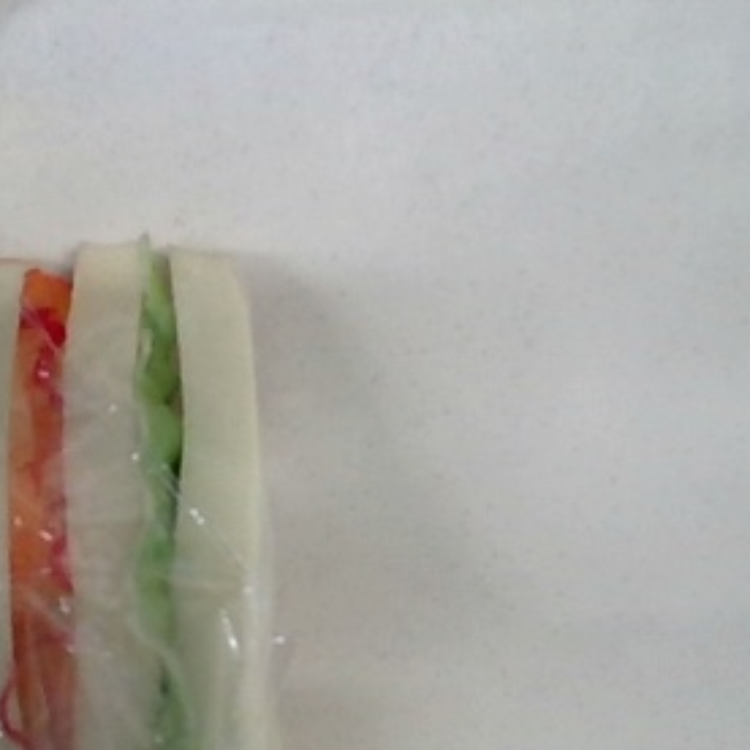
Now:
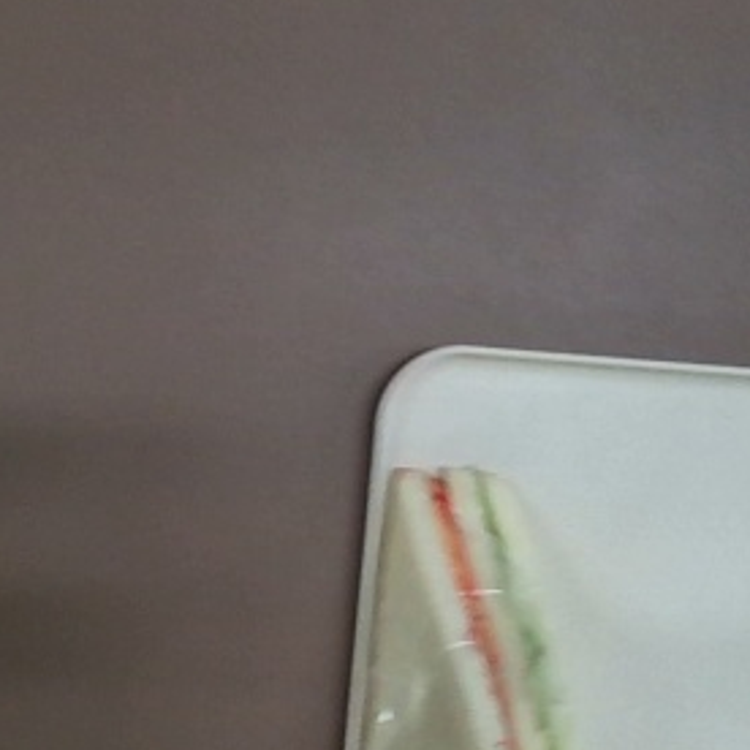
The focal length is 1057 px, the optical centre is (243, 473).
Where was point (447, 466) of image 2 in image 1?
[88, 242]
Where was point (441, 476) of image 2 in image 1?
[68, 270]
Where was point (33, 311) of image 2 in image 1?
out of view
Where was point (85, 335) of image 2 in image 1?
out of view
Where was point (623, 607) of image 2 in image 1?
[532, 517]
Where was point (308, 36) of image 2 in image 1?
out of view
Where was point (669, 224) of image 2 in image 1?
out of view
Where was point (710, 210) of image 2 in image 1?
out of view
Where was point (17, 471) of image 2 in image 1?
out of view
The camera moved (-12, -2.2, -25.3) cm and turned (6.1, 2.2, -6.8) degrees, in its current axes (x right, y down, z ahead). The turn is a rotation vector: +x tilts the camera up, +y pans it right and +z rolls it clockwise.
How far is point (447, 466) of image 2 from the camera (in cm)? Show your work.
Same point in image 1: (88, 242)
Lens distortion: small
Without the rotation = (88, 242) rotated by (-6.1, -2.2, 6.8) degrees = (71, 338)
Shift in x = 71 - 447 = -376 px
Pixels from centre = 71 - 243 = -172 px
Depth = (focal length × move right - pixels from centre × move ahead) / shift = (1057 × (-12) - (-172) × (-25.3)) / (-376) = (-12684 - 4351.6) / (-376) = -17035.6 / (-376) = 45.3 cm
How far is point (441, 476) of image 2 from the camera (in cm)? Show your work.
Same point in image 1: (68, 270)
Lens distortion: small
Without the rotation = (68, 270) rotated by (-6.1, -2.2, 6.8) degrees = (48, 362)
Shift in x = 48 - 441 = -393 px
Pixels from centre = 48 - 243 = -195 px
Depth = (focal length × move right - pixels from centre × move ahead) / shift = (1057 × (-12) - (-195) × (-25.3)) / (-393) = (-12684 - 4933.5) / (-393) = -17617.5 / (-393) = 44.8 cm
